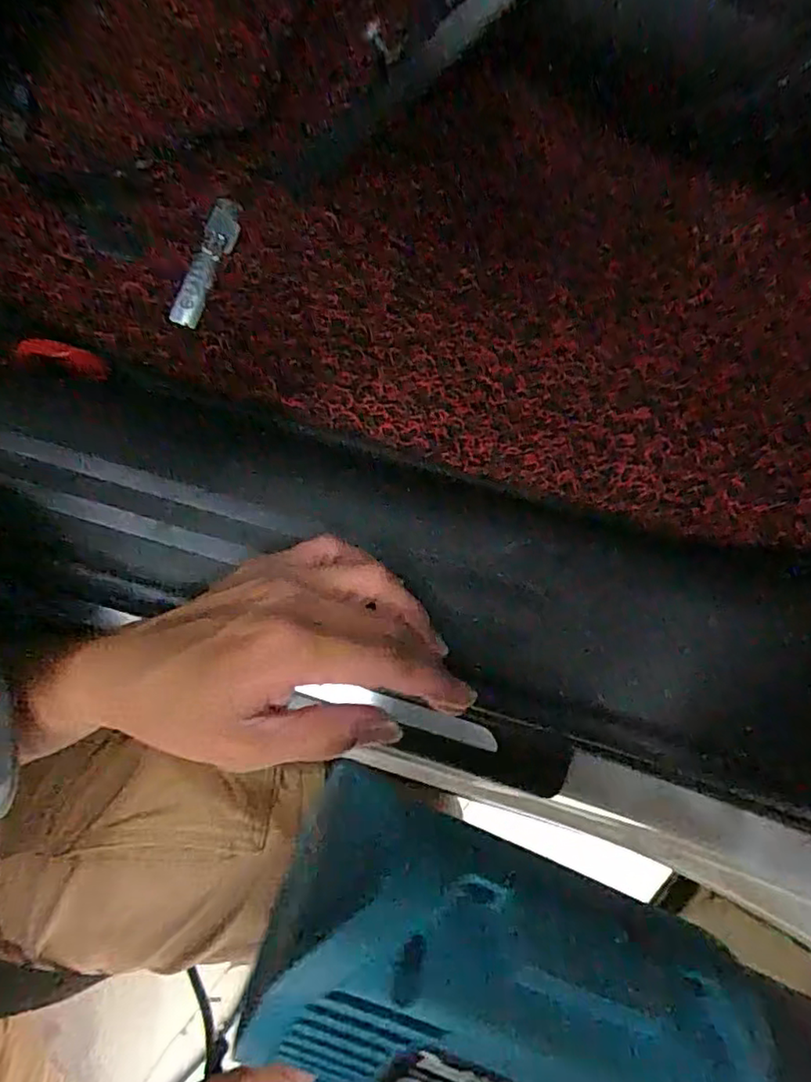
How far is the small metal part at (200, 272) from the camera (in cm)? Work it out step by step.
Edges: (234, 200), (181, 328)
Actual size ≈ 7.0 cm
Size in pixels = sqrt((234 - 181)^2 + (328 - 200)^2) = 139 px
Focal length ≈ 610 px
Distance = focal length * actual size / size in pixels = 610 * 7.0 / 139 = 30.7 cm
